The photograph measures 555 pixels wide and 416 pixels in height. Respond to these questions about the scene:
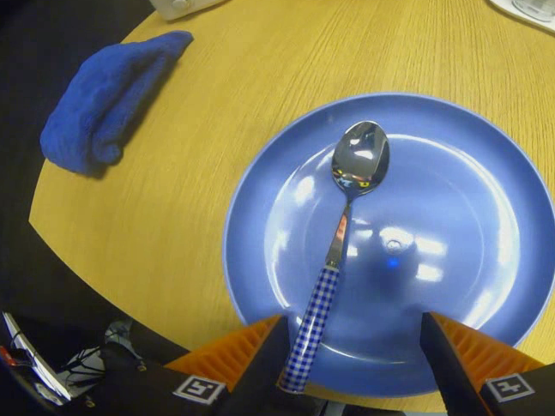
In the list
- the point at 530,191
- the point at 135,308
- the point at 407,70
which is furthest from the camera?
the point at 135,308

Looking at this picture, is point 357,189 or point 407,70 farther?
point 407,70

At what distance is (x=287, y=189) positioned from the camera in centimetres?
18.4

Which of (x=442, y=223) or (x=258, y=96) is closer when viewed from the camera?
(x=442, y=223)

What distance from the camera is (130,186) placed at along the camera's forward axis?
0.257 metres

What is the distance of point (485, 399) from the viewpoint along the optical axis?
49mm

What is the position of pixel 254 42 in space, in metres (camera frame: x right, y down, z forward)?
(-0.040, -0.204, 0.258)

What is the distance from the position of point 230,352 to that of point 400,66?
0.853 ft

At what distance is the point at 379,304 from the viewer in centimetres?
15.3

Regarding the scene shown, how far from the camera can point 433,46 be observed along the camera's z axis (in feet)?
0.628

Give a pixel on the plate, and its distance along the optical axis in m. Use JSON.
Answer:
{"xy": [473, 174], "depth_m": 0.147}

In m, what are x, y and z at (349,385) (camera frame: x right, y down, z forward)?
(0.033, 0.120, 0.131)

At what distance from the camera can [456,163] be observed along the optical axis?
152 mm

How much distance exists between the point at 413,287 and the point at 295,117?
0.166 metres

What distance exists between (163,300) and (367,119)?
224mm

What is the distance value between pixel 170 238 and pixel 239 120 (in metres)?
0.124

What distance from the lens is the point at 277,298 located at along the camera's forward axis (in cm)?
17.0

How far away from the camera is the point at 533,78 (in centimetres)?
15.1
